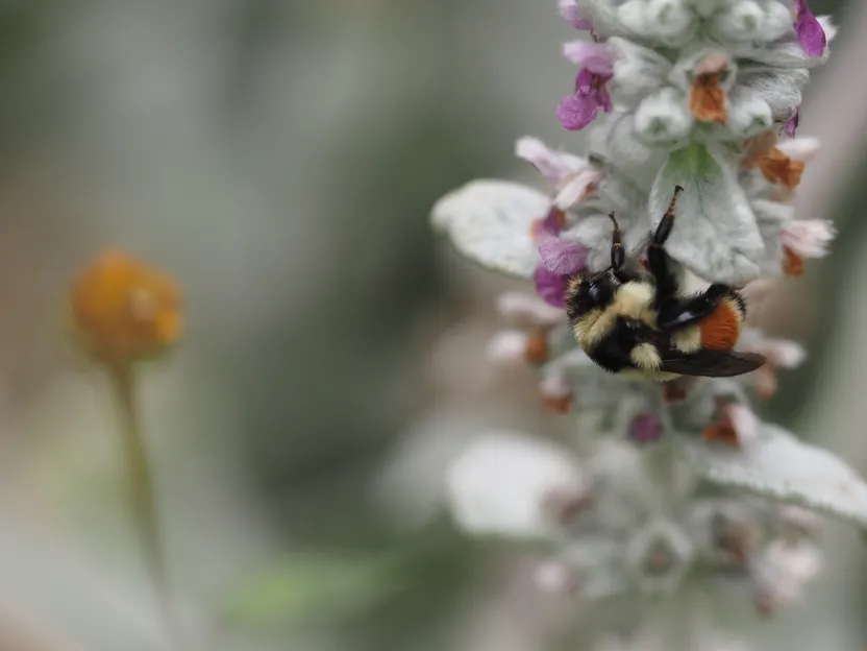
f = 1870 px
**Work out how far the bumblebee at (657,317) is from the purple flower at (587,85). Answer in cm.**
1.7 centimetres

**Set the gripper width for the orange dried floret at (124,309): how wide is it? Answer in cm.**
0.9 centimetres

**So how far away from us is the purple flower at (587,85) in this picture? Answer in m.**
0.123 metres

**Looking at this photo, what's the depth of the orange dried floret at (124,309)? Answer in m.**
0.161 metres

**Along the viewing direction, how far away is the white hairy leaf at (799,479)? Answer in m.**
0.129 metres

